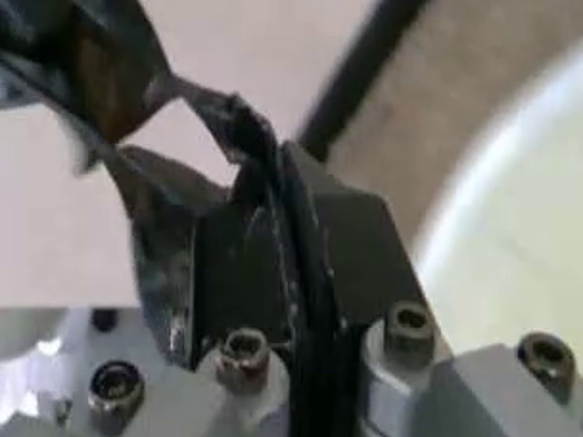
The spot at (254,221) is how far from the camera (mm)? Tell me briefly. Close to 123 mm.
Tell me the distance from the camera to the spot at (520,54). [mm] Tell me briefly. 529 mm.
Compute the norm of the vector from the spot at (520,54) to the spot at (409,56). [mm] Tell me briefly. My estimate is 113 mm.
